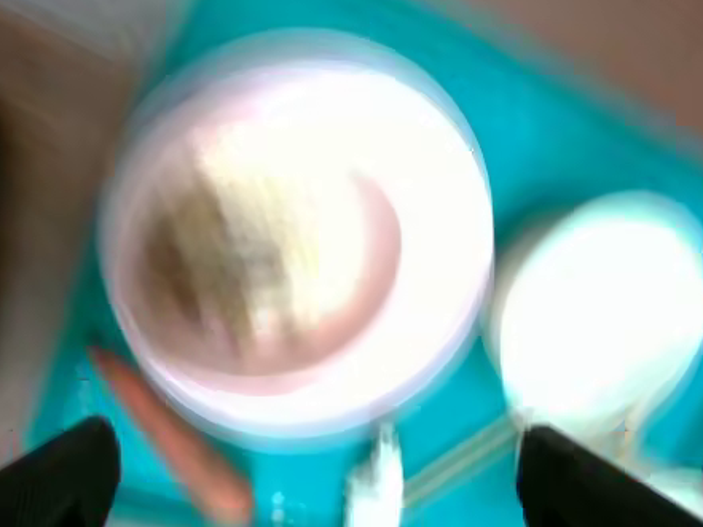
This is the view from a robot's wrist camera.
Prompt: If the carrot and the tissue wad swapped places, which way would the carrot have to move across the image, right or left?
Response: Right

Prompt: To crop away whatever lies beyond the tissue wad, on the side opposite the carrot, which edge of the image would you trim, right or left?
Response: Right

